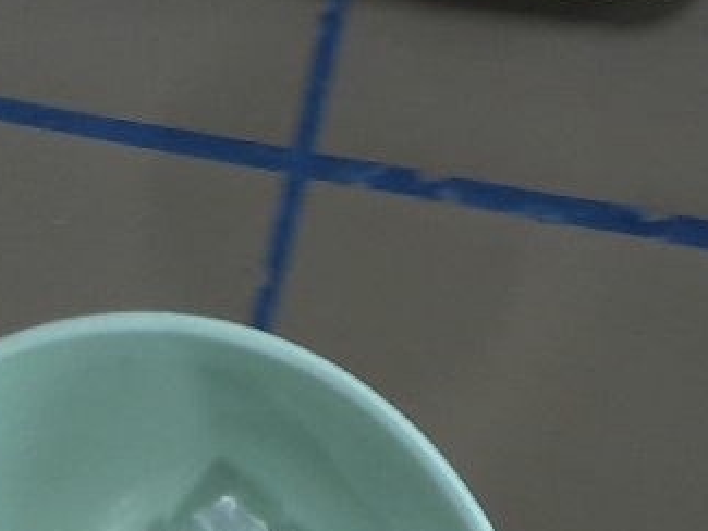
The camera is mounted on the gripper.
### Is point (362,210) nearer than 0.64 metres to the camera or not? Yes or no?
Yes.

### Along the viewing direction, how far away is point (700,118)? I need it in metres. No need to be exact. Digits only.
0.32

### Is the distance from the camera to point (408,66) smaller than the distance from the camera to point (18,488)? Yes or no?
No.

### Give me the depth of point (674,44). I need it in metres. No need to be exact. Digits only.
0.32

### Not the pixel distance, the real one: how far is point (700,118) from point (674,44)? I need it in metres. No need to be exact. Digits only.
0.03

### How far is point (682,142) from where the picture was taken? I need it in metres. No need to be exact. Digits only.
0.32

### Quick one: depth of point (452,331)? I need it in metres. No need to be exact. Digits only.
0.34

